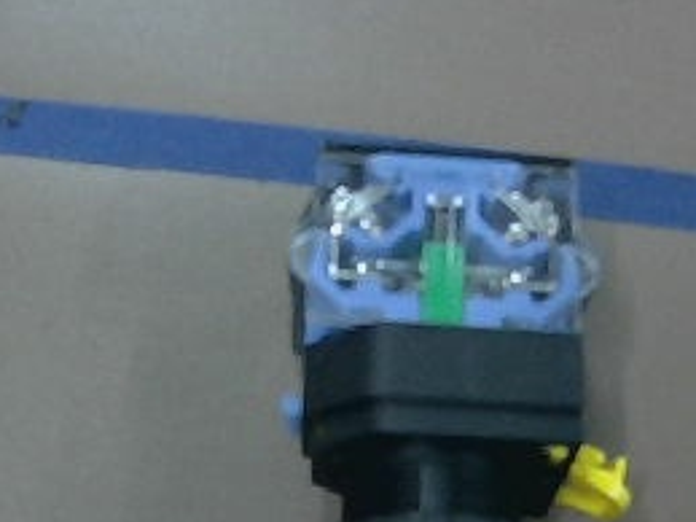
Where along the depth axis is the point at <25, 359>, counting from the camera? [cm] around 17 centimetres
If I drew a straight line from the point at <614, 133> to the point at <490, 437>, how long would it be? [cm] around 7 centimetres
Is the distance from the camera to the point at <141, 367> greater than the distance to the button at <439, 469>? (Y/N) Y
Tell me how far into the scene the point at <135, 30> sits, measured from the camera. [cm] around 20 centimetres
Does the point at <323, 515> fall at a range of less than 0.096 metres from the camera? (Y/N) N
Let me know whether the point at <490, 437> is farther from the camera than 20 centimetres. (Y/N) N
